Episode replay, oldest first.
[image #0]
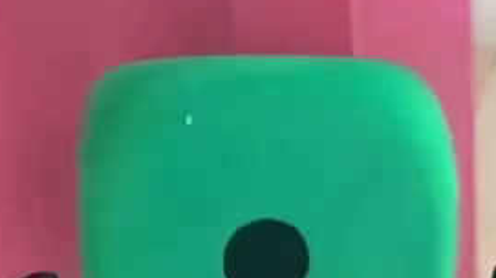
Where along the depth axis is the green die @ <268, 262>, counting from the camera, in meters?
0.116 m
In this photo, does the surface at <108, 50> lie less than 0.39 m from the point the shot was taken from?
yes
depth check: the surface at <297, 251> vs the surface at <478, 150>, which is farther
the surface at <478, 150>
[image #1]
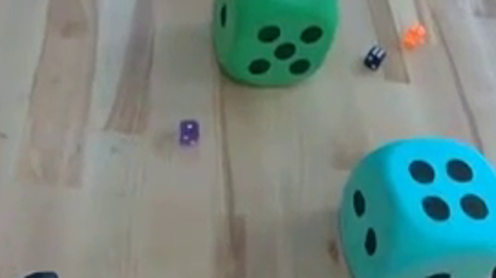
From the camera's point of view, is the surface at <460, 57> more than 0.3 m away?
yes
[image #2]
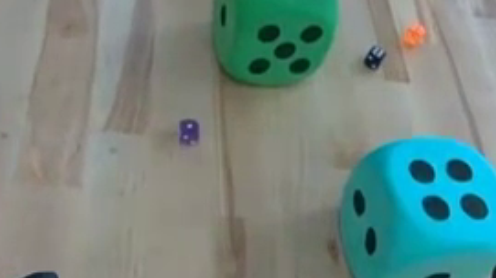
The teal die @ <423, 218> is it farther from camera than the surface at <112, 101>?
no
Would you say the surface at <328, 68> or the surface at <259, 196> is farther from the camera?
the surface at <328, 68>
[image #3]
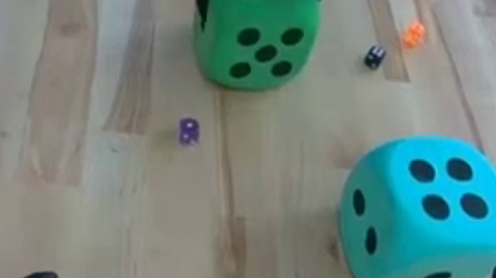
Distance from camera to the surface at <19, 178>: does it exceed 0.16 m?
yes
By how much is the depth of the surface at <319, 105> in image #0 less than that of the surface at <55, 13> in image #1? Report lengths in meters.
0.369 m
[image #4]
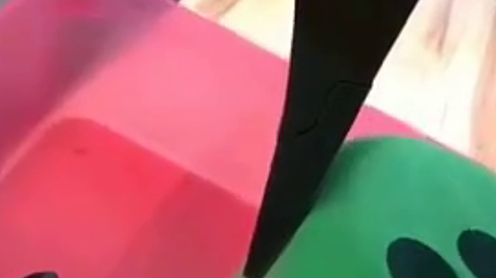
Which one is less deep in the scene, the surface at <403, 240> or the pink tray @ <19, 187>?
the surface at <403, 240>
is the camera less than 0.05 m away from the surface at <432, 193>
no
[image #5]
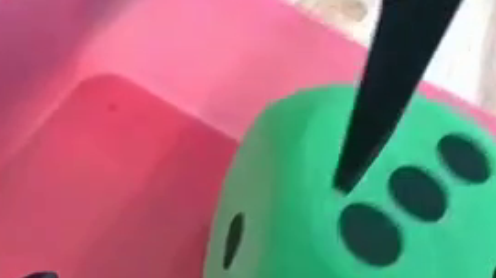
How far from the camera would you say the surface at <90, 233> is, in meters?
0.208 m
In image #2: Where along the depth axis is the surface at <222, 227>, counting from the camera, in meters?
0.398 m
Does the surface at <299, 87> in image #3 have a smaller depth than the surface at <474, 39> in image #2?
yes
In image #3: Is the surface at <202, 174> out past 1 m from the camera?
no
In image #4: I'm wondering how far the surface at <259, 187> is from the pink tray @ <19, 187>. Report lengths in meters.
0.094 m
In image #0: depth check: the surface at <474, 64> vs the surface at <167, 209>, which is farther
the surface at <474, 64>
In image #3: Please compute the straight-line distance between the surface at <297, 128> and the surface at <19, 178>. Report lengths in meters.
0.205 m
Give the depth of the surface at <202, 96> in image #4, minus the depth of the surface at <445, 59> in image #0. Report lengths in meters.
0.038 m
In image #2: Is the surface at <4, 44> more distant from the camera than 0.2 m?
yes
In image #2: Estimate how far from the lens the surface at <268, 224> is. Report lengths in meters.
0.406 m
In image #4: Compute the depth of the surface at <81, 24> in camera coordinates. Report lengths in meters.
0.210 m
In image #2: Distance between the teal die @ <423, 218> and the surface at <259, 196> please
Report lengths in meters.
0.123 m
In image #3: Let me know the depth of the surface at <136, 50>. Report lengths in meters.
0.480 m
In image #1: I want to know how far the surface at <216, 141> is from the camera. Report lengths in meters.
0.441 m
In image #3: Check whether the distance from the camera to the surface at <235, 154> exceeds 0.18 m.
yes
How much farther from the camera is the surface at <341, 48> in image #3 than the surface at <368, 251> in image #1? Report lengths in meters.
0.162 m
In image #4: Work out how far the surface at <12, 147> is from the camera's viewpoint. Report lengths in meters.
0.210 m
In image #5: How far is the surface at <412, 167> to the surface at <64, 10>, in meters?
0.129 m
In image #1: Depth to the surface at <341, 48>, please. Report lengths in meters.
0.531 m
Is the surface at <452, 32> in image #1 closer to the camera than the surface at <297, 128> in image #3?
no
